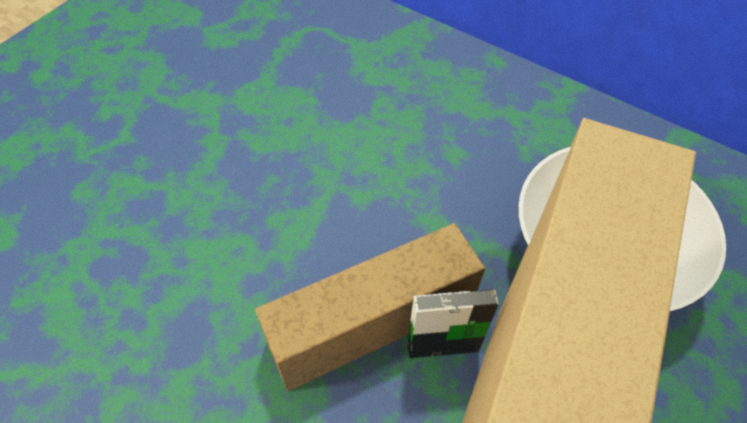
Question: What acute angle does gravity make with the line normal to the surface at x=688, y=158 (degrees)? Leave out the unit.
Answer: 1

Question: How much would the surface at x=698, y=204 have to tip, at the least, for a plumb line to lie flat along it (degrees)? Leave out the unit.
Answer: 27

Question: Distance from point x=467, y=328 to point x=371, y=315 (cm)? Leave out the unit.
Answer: 5.9

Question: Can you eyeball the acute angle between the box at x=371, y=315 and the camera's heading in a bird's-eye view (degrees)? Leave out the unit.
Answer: 63

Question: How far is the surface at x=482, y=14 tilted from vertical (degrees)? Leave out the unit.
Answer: 0

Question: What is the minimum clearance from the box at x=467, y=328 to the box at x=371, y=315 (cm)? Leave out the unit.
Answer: 0.6

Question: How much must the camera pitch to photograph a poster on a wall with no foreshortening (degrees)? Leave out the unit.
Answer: 56

